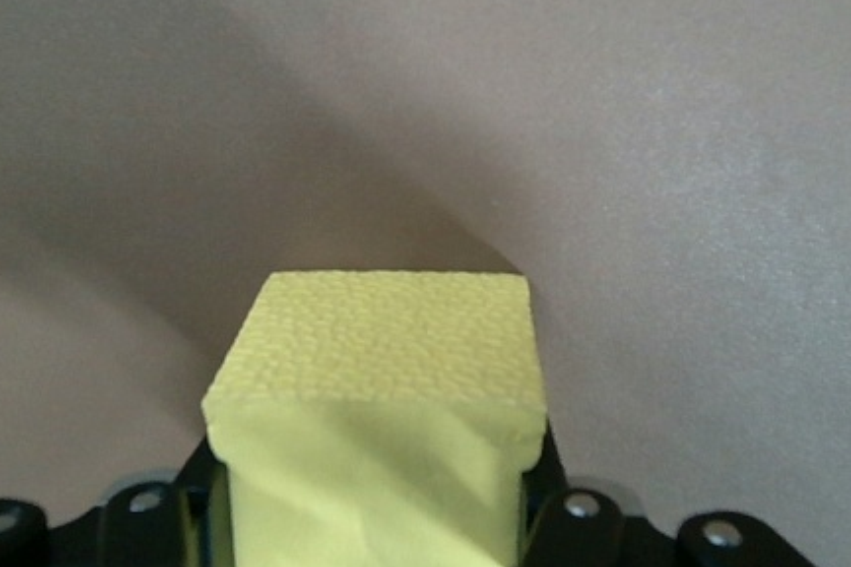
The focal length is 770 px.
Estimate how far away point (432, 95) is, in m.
0.169
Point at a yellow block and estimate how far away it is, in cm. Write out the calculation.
Pixel: (377, 400)
Endpoints: (217, 454), (538, 454)
Apparent size = 538 - 217 = 321 px
Actual size ≈ 5.4 cm
Depth = focal length × actual size / apparent size = 770 × 5.4 / 321 = 13.0 cm
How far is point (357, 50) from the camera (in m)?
0.167
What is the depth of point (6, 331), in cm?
18.8
